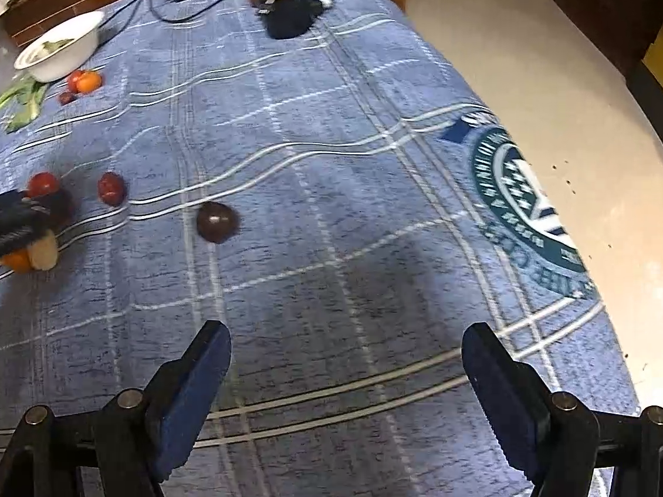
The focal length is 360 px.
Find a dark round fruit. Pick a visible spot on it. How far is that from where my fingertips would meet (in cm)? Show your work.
Where the fingertips would meet: pixel (347, 327), depth: about 12.9 cm
Dark round fruit: pixel (218, 222), depth: about 20.9 cm
Forward = object depth - fingertip depth = 20.9 - 12.9 = 8.0 cm
Right of the fingertips: about -7.7 cm
Down from the fingertips: about -4.0 cm
Total distance = sqrt(forward^2 + right^2 + down^2) = sqrt(8.0^2 + (-7.7)^2 + (-4.0)^2) = 11.8 cm
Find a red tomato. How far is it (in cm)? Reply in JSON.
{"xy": [42, 185], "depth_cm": 23.9}
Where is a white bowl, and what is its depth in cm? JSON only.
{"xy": [81, 28], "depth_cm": 37.8}
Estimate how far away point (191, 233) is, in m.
0.23
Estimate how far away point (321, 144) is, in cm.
24.6
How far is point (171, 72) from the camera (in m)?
0.33
